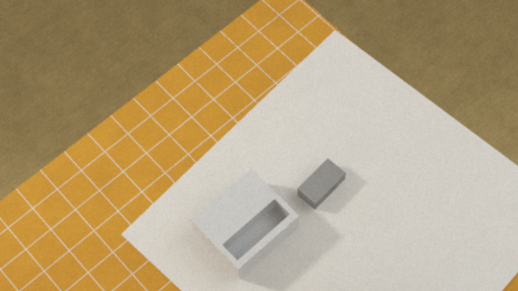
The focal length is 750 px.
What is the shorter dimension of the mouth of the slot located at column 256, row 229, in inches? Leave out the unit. 1.2
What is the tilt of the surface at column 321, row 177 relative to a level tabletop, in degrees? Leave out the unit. 0
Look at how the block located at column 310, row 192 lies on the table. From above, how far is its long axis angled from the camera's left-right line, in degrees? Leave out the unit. 46
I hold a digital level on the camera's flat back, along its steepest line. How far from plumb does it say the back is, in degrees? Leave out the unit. 63
